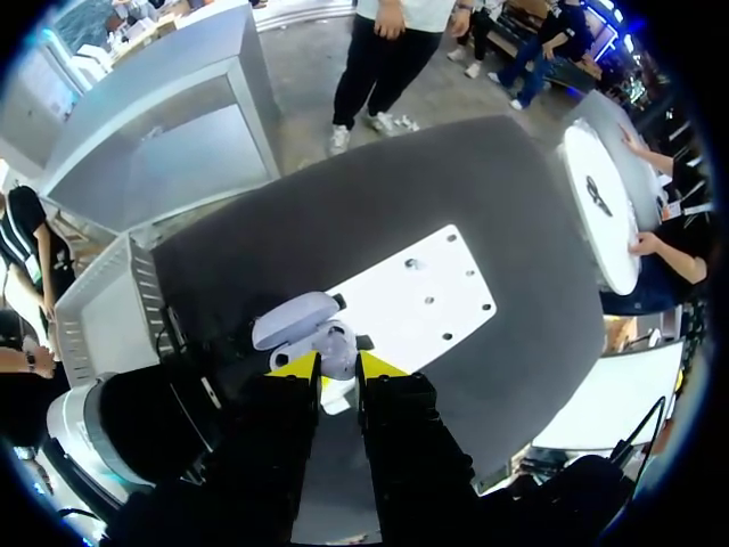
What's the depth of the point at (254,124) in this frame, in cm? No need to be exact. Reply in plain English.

The point at (254,124) sits 68 cm from the camera.

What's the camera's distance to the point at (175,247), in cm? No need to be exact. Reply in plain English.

The distance from the camera to the point at (175,247) is 31 cm.

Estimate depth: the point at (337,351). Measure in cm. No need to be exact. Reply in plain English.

From the viewpoint of this photo, the point at (337,351) is 11 cm away.

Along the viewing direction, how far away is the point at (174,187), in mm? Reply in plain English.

The z-distance from the camera to the point at (174,187) is 851 mm.

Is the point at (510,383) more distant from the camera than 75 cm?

no

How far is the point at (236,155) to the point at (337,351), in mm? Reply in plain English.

The vector from the point at (236,155) to the point at (337,351) has a length of 977 mm.

